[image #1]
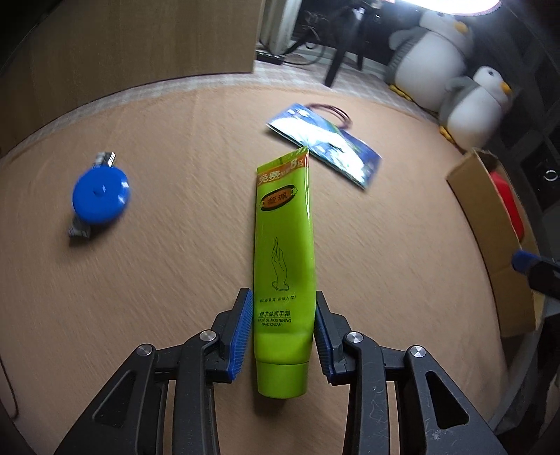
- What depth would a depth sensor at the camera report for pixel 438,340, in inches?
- I'd say 5.4 in.
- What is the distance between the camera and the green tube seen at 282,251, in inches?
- 4.6 in.
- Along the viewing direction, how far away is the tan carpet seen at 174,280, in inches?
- It's roughly 4.8 in from the lens.
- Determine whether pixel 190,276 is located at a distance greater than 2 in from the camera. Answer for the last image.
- Yep
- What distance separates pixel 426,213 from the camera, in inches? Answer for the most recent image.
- It's roughly 7.4 in from the lens.
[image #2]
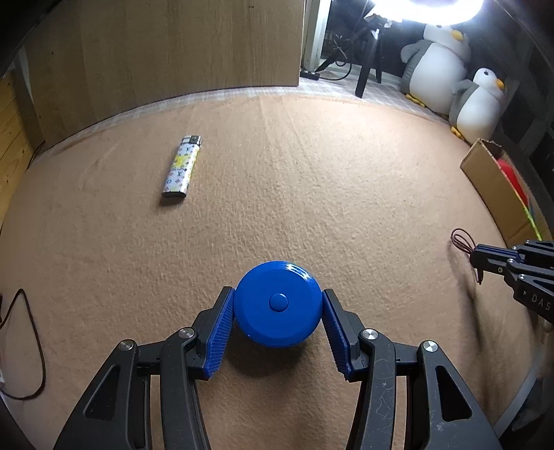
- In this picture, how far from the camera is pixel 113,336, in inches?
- I'd say 4.3 in.
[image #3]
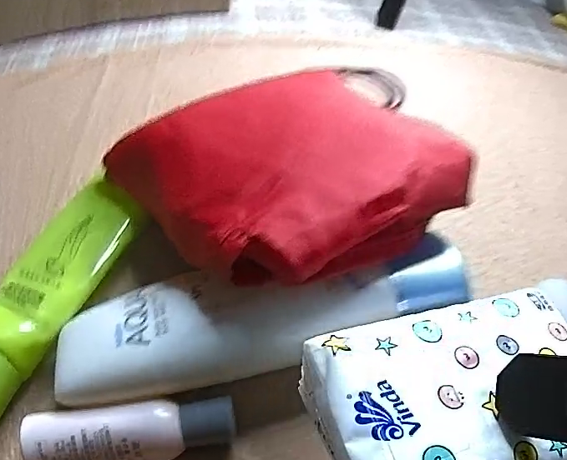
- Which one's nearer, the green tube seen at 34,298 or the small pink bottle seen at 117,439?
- That would be the small pink bottle.
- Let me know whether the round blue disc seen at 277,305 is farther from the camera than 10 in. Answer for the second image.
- Nope
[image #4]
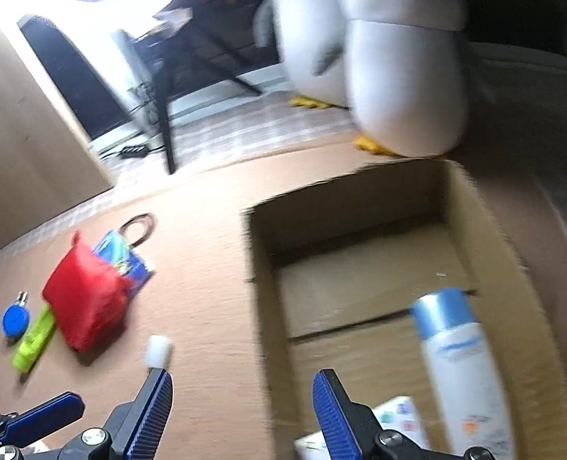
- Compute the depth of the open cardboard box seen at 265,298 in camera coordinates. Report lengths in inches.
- Close to 8.2 in.
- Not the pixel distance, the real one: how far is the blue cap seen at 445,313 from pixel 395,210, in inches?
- Around 3.9 in, point to point.
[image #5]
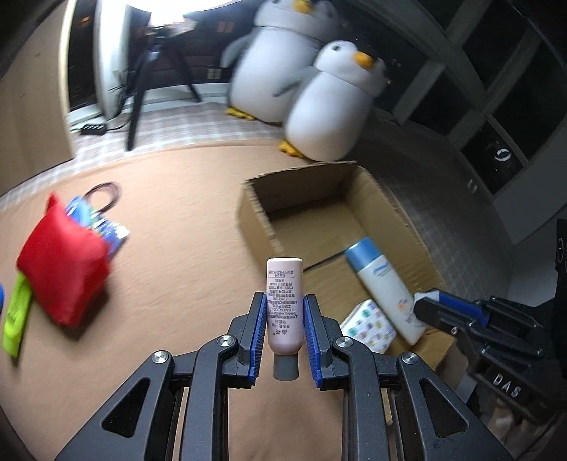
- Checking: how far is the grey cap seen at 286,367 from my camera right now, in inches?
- It's roughly 4.2 in from the lens.
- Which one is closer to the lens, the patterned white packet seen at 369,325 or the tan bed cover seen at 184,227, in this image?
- I'd say the patterned white packet.
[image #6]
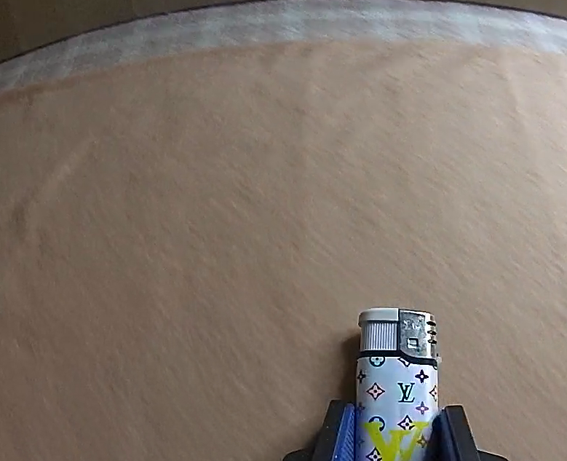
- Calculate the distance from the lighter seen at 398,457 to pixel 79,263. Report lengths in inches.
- It comes to 5.2 in.
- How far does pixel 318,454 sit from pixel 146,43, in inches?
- Around 9.2 in, point to point.
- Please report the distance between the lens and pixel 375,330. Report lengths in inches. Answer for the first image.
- The depth is 5.2 in.
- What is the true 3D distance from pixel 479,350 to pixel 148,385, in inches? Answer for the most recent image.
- Roughly 4.1 in in a straight line.
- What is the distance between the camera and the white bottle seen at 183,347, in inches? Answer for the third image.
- Roughly 5.8 in from the viewpoint.
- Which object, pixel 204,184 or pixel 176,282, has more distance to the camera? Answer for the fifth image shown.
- Pixel 204,184 is deeper.
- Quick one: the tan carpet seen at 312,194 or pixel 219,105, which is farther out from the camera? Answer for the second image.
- Pixel 219,105 is farther.
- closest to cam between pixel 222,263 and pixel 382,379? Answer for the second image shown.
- The closer one is pixel 382,379.
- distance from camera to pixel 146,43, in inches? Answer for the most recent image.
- Looks like 9.3 in.
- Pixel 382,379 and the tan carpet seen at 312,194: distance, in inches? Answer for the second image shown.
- It comes to 6.0 in.
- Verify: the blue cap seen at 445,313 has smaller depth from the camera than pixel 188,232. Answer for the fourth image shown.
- Yep
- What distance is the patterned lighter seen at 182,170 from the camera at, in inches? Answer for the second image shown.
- That's 6.8 in.
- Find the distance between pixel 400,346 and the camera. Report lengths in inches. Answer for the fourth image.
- 8.1 in.
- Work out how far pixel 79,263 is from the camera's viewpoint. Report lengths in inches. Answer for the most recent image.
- I'd estimate 6.3 in.
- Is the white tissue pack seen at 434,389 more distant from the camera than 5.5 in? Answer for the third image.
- Nope
